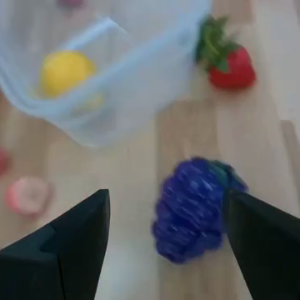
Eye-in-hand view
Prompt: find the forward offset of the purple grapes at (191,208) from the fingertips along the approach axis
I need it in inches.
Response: 1.0 in

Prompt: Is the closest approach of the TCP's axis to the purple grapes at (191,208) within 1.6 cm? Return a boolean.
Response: false

